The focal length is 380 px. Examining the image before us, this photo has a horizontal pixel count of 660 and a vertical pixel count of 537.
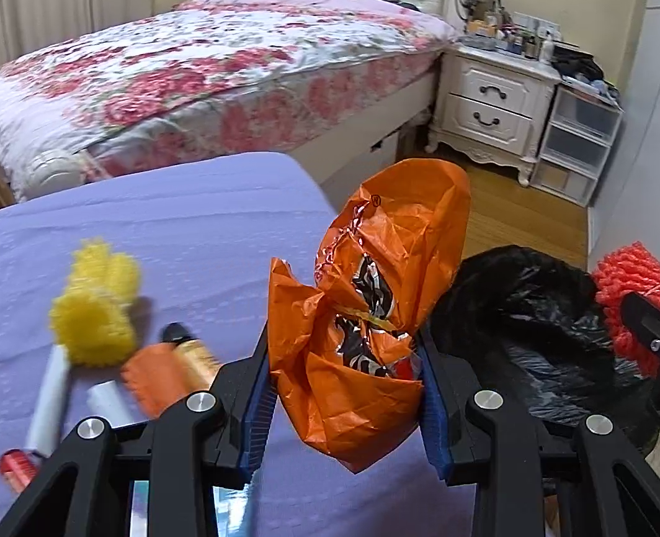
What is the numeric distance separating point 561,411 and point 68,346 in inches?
17.50

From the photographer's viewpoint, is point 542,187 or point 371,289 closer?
point 371,289

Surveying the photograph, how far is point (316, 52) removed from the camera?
2.763 ft

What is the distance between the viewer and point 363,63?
971 mm

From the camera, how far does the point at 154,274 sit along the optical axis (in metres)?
0.258

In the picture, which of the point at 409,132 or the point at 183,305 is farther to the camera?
the point at 409,132

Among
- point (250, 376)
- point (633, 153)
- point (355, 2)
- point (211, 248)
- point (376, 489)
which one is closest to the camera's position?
point (250, 376)

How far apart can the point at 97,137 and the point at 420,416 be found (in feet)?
1.898

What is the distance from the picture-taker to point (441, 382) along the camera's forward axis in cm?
8.4

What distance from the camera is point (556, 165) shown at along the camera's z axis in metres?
1.504

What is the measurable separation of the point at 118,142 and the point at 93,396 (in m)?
0.454

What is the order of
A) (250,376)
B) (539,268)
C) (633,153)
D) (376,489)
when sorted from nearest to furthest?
(250,376) → (376,489) → (539,268) → (633,153)

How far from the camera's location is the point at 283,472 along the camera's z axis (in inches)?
6.55

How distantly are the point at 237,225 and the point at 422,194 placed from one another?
22.2 centimetres

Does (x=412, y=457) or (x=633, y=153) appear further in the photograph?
(x=633, y=153)

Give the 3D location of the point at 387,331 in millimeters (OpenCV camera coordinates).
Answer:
(15, 16, 96)

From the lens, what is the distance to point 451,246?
99 millimetres

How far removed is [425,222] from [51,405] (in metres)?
0.216

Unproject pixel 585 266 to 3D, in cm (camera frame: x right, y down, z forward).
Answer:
(96.9, 1.3, 121.6)

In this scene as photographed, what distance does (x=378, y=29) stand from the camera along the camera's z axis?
1.132 m

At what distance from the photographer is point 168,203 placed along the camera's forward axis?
0.323 meters

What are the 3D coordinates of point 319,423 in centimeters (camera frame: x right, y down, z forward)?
(-0.3, 3.9, 9.1)

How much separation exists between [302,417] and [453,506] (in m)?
0.118
